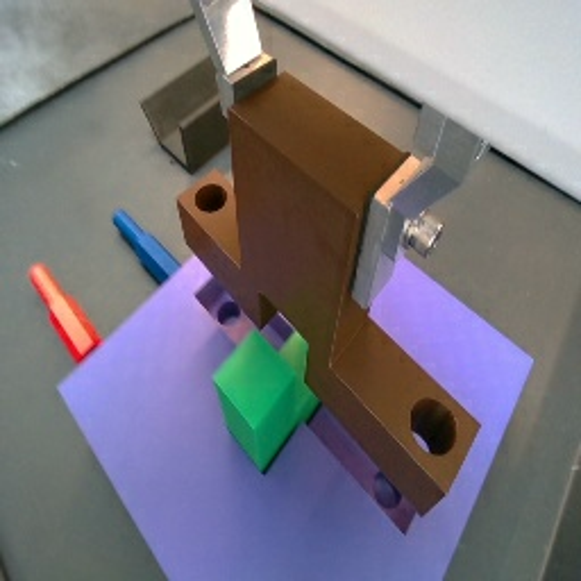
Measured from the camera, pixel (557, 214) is 37.3 cm away.
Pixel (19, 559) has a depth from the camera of 23.6 cm.
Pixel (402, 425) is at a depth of 15.5 cm.
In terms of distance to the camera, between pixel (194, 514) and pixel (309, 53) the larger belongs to pixel (309, 53).
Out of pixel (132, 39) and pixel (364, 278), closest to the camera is pixel (364, 278).
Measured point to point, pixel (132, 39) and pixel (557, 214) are 57.9 cm apart.
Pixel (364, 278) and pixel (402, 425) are 5.8 cm apart.
